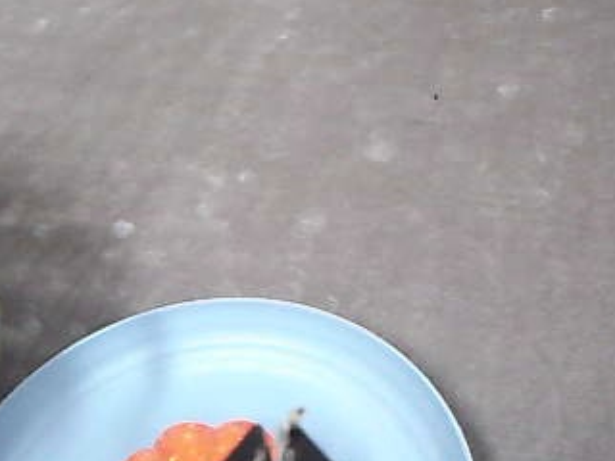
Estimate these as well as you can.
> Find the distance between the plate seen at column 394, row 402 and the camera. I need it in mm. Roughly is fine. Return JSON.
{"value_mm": 344}
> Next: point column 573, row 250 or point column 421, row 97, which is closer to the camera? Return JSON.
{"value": "point column 573, row 250"}
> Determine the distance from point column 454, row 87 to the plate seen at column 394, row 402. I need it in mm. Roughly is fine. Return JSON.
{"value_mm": 232}
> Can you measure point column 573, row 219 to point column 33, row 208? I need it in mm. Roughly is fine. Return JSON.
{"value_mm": 284}
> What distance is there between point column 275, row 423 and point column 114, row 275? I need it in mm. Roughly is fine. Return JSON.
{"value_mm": 126}
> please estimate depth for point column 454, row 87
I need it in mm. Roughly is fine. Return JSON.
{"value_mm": 512}
